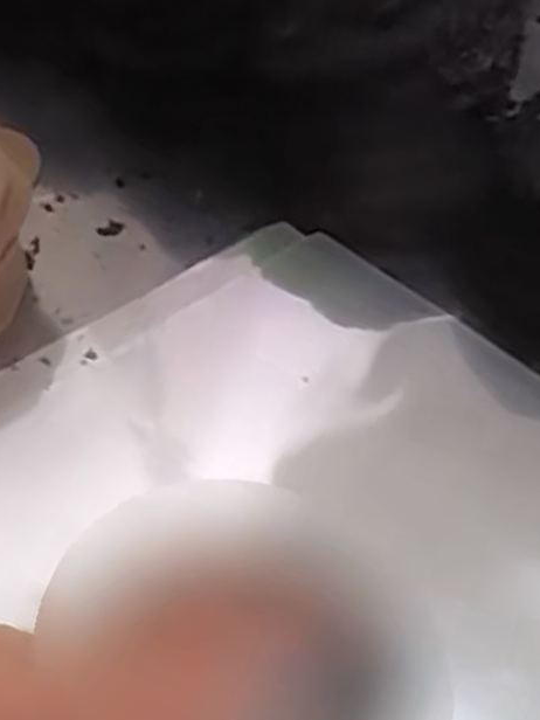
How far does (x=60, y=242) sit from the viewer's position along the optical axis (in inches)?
28.95

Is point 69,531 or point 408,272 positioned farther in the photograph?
point 408,272

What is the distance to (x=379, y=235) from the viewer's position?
691 mm

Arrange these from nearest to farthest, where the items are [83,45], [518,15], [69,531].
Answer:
[69,531], [518,15], [83,45]

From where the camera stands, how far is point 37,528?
583mm

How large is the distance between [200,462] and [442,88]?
12.64 inches

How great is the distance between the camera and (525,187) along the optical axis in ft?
2.040

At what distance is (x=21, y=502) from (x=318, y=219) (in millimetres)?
311

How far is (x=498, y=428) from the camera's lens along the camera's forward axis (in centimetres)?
60.1

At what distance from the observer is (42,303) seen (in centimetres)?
70.5

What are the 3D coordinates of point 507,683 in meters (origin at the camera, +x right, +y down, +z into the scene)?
(0.135, 0.183, 0.494)

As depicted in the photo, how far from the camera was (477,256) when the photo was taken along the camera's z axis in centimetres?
64.7

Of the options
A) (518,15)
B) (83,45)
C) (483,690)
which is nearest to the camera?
(483,690)

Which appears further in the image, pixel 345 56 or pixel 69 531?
pixel 345 56

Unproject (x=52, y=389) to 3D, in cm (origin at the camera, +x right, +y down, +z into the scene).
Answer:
(-15.1, 2.2, 62.9)

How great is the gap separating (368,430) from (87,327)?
21.5cm

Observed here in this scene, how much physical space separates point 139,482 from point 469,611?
23.1cm

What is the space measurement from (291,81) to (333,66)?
0.033 m

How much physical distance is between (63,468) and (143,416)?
6.4 cm

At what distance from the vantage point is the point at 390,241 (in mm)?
689

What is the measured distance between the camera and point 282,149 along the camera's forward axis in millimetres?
701

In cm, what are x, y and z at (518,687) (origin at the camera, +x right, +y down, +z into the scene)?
(14.0, 18.5, 49.1)

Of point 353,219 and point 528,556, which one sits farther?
point 353,219
